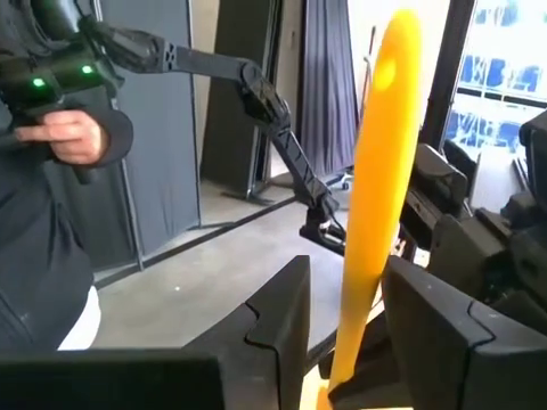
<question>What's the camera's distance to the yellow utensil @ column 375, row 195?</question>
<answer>0.3 ft, roughly.</answer>
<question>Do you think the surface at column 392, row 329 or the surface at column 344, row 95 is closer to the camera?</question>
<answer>That would be the surface at column 392, row 329.</answer>
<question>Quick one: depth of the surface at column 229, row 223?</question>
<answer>I'd estimate 9.0 ft.</answer>
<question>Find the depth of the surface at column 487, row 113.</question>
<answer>The surface at column 487, row 113 sits about 9.5 ft away.</answer>
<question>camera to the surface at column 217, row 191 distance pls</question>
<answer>Looks like 10.7 ft.</answer>
